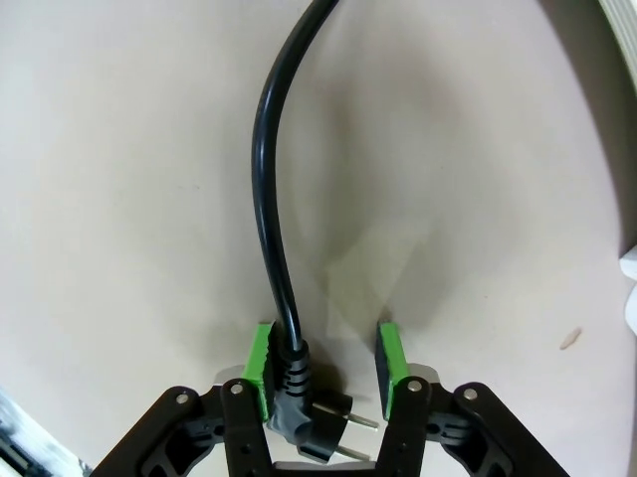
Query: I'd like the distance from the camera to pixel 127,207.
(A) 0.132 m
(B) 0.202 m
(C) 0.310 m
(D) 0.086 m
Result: (A)
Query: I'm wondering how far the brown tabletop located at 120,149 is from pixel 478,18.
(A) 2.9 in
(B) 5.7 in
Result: (B)
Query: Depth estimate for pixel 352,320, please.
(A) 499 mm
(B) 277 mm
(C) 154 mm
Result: (C)
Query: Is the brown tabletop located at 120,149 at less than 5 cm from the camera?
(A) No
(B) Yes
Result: (A)
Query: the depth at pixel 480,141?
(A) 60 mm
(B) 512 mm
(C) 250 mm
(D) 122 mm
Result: (D)
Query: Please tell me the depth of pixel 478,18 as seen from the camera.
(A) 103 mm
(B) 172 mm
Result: (A)
